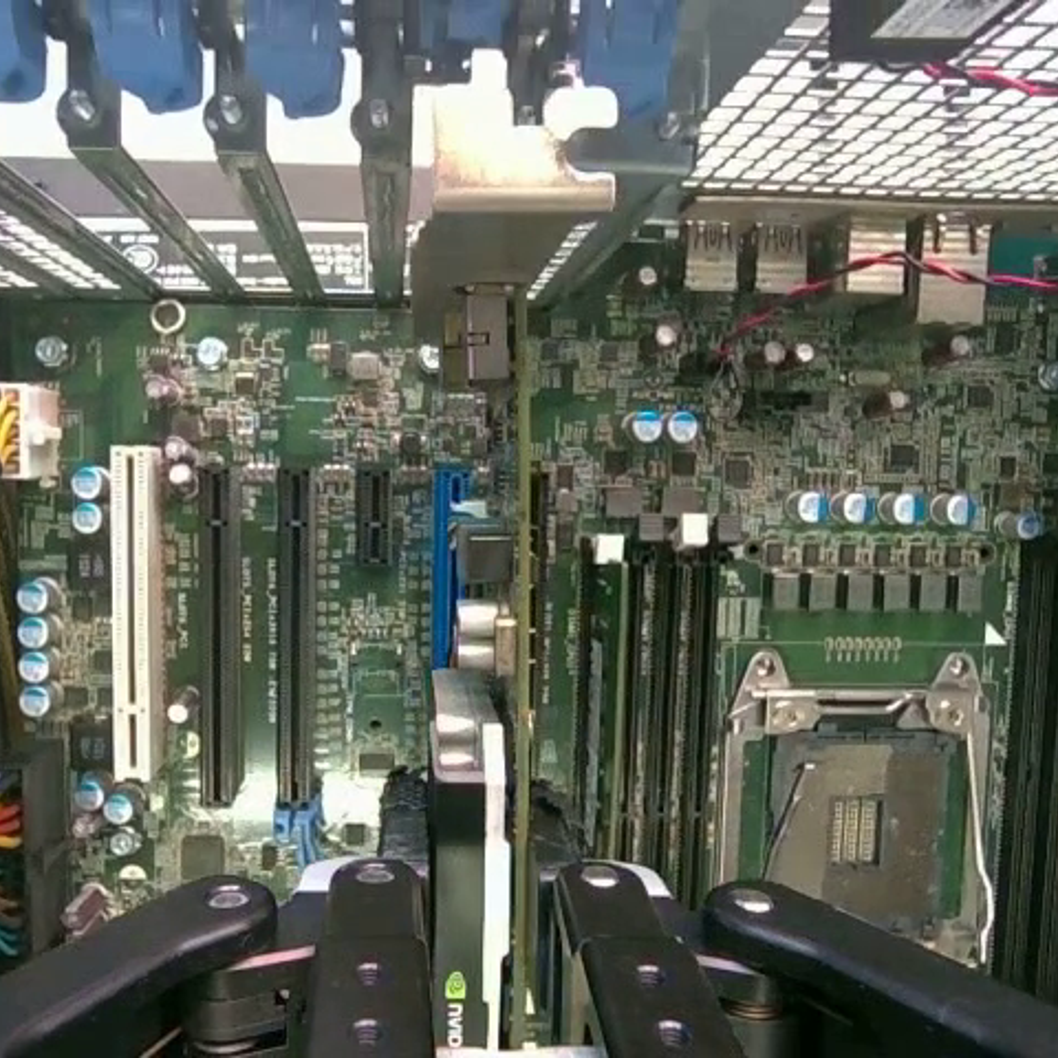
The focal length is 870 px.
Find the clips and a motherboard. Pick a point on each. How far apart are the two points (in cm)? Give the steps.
Clips: pixel (144, 42), depth: about 10.5 cm
Motherboard: pixel (318, 397), depth: about 23.0 cm
Difference in the image plane: about 2.4 cm
Depth difference = 23.0 - 10.5 = 12.5 cm
Total distance = sqrt(difference in the image plane^2 + depth difference^2) = sqrt(2.4^2 + 12.5^2) = 12.7 cm
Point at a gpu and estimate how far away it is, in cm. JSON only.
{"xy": [474, 770], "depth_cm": 13.0}
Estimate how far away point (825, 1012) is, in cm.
9.0
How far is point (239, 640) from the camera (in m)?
0.233
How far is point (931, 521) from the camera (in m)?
0.238
